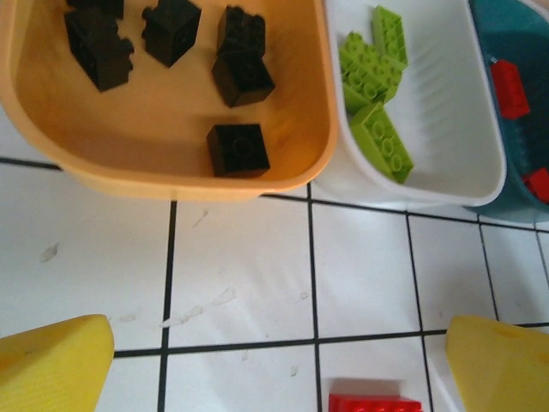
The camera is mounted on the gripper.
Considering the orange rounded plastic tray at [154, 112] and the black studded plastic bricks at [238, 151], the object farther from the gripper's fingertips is the orange rounded plastic tray.
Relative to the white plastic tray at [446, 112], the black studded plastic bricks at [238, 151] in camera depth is closer.
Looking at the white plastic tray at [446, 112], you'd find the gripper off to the left in this shot.
